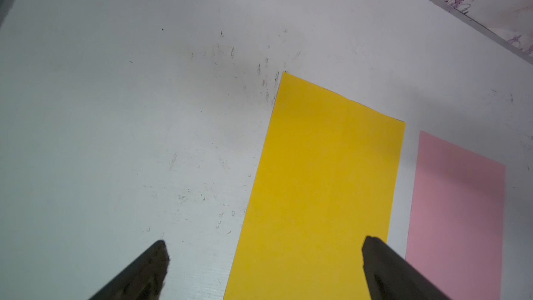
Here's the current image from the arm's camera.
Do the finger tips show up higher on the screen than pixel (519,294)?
yes
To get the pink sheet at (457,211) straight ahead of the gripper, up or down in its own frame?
down
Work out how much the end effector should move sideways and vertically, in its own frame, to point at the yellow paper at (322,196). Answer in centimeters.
right: 7.3 centimeters, down: 10.3 centimeters
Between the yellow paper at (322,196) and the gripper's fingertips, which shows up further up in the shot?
the yellow paper at (322,196)
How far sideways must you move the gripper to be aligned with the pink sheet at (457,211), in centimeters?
right: 31.2 centimeters
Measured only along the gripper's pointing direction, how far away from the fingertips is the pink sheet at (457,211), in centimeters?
about 17.9 centimeters
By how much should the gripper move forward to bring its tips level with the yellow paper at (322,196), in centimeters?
about 14.3 centimeters
